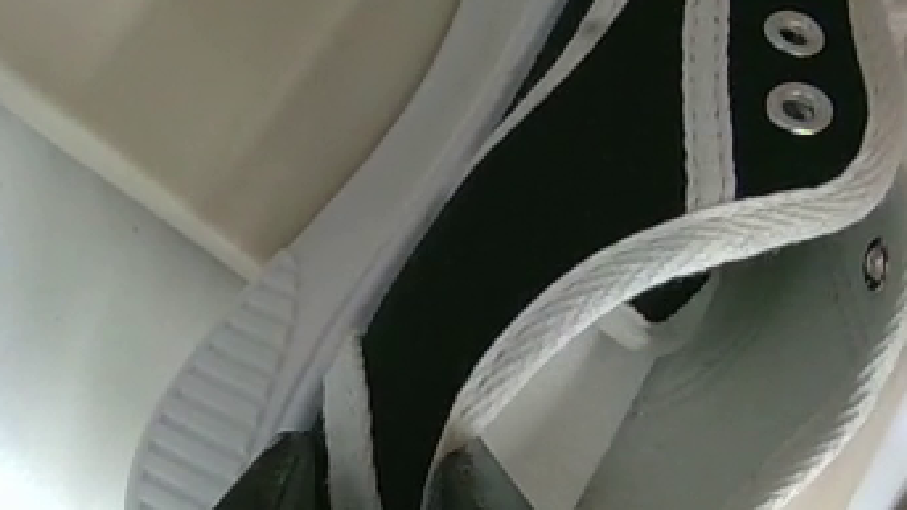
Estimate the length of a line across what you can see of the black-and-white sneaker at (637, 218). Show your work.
True span: about 9.6 cm
Edges: (423, 84), (887, 375)
Span in pixels = sqrt((887 - 423)^2 + (375 - 84)^2) = 548 px
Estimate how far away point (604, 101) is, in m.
0.165
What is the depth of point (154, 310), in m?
0.210
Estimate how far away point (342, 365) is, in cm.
15.0
